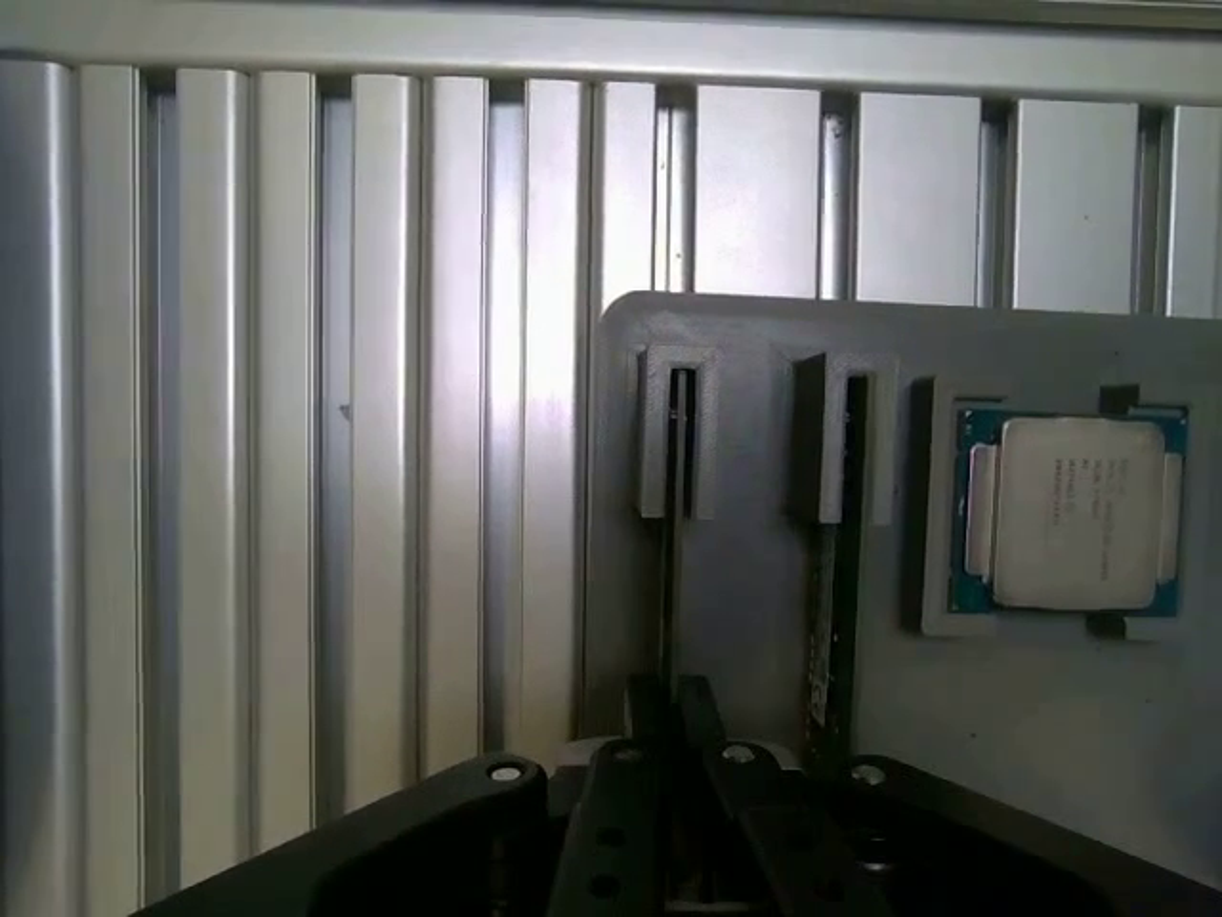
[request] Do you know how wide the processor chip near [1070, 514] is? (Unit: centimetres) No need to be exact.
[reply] 5 cm wide.
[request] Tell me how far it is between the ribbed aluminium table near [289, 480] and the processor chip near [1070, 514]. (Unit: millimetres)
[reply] Roughly 177 mm in a straight line.
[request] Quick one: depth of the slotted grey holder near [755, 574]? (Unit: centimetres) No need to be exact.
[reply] I'd say 17 cm.
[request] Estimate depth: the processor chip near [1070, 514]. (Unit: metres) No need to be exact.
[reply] 0.16 m, roughly.
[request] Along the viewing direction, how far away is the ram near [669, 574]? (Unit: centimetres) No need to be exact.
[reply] Maybe 17 cm.
